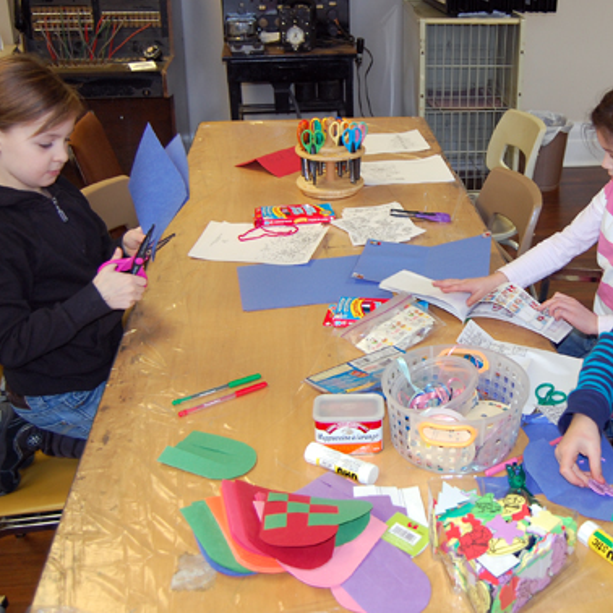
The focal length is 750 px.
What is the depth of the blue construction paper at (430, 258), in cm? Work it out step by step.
Edges: (356, 263), (490, 256)
Actual size across the view ≈ 29.3 cm
Size in the image = √((490 - 356)² + (263 - 256)²) = 134 px
Distance from the camera = focal length · actual size / size in the image = 750 · 29.3 / 134 = 164.0 cm
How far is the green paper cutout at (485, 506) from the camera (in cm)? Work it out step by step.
Edges: (475, 517), (496, 499)
Actual size across the view ≈ 3.3 cm
Size in the image = √((496 - 475)² + (517 - 499)²) = 28 px
Distance from the camera = focal length · actual size / size in the image = 750 · 3.3 / 28 = 88.4 cm
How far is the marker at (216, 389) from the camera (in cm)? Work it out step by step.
Edges: (171, 403), (261, 375)
Actual size across the view ≈ 15.0 cm
Size in the image = √((261 - 171)² + (403 - 375)²) = 94 px
Distance from the camera = focal length · actual size / size in the image = 750 · 15.0 / 94 = 119.7 cm
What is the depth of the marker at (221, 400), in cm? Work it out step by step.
Edges: (177, 414), (267, 383)
Actual size across the view ≈ 14.9 cm
Size in the image = √((267 - 177)² + (414 - 383)²) = 95 px
Distance from the camera = focal length · actual size / size in the image = 750 · 14.9 / 95 = 117.6 cm
